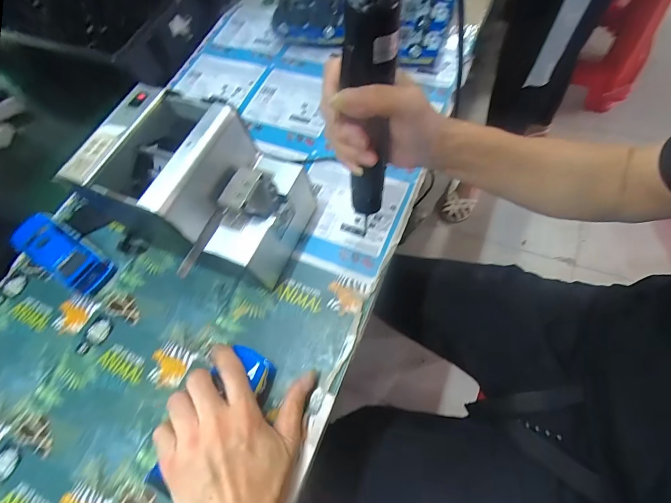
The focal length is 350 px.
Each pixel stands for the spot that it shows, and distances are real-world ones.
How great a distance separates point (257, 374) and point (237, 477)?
0.299 feet

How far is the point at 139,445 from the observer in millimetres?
351

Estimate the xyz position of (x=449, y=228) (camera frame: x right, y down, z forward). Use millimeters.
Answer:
(411, -84, 1232)

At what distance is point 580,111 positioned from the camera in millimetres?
1246

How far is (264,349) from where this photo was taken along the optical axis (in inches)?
14.64

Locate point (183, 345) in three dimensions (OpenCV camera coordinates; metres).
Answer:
(-0.165, 0.102, 0.388)

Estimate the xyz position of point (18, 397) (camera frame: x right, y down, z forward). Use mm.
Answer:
(-338, 155, 387)

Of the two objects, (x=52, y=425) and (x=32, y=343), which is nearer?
(x=52, y=425)

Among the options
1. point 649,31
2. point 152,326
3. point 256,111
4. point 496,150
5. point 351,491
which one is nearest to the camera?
point 496,150

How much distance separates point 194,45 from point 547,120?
113.3 cm

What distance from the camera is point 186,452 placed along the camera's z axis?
0.280m

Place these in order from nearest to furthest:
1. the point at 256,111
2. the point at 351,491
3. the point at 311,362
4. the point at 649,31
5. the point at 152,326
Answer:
the point at 311,362 < the point at 152,326 < the point at 351,491 < the point at 256,111 < the point at 649,31

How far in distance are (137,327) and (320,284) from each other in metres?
0.213

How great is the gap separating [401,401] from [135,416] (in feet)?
2.473

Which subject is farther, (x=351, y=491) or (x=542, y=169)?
(x=351, y=491)

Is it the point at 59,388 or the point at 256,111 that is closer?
the point at 59,388

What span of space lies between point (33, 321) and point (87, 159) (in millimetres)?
237

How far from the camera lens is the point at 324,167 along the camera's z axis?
0.458 metres

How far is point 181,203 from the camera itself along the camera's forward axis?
1.015 feet

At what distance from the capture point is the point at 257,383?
344mm

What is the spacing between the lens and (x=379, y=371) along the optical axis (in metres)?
1.121

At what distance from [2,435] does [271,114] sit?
0.494 m

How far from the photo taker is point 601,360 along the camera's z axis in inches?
15.30
